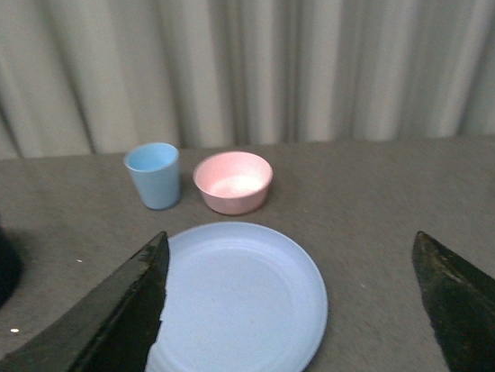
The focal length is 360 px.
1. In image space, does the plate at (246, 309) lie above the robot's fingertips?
No.
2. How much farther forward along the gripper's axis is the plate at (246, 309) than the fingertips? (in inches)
~7.4in.
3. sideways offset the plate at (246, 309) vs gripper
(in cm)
Left: 1.9cm.
